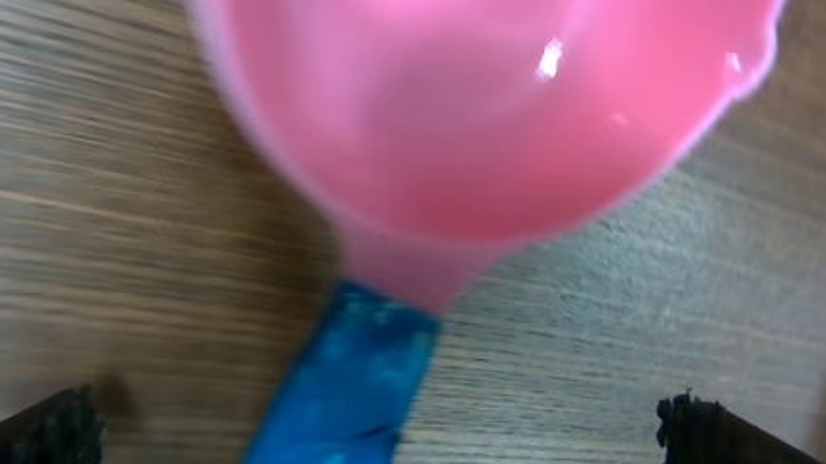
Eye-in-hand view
Relative to the jaws, the side-to-side position of the scoop at pixel (489, 32) is 1.7 centimetres to the right.
The range from the camera to the scoop at pixel (489, 32) is 10.3 centimetres.
Viewed through the wrist-mounted camera, the scoop at pixel (489, 32) is displaced vertically from the gripper's boresight by 5.4 centimetres up.
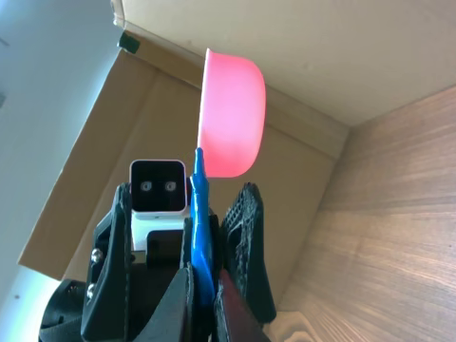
Relative to the jaws, the side-to-side position of the pink scoop at pixel (232, 108) is 1.3 centimetres to the right.
The range from the camera to the pink scoop at pixel (232, 108) is 14.7 centimetres.
Viewed through the wrist-mounted camera, the pink scoop at pixel (232, 108) is displaced vertically from the gripper's boresight by 3.7 centimetres up.
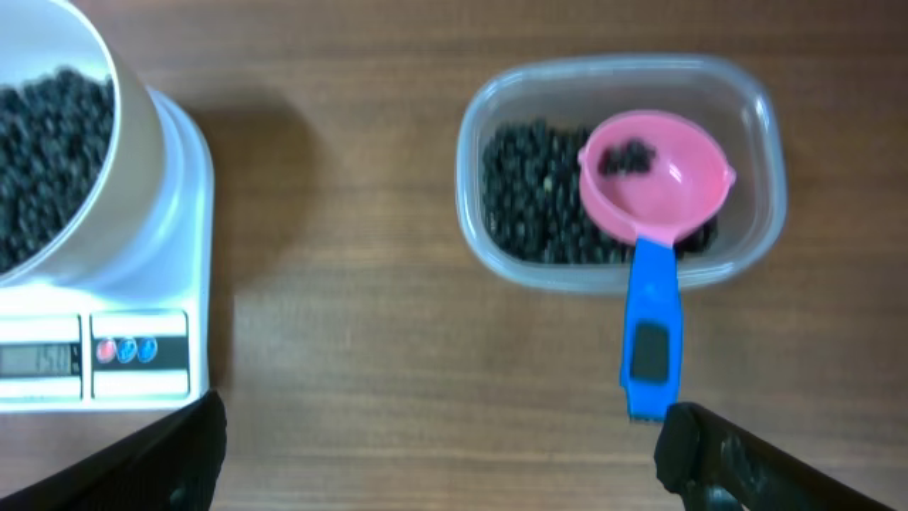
Relative to the jaws, the side-to-side position of the blue handle at pixel (654, 314) is 9.1 centimetres to the right.
The range from the camera to the scale at pixel (102, 335) is 29.2 centimetres.
Viewed through the wrist-mounted camera, the bowl at pixel (572, 91) is displaced vertically from the gripper's boresight by 4.8 centimetres up.
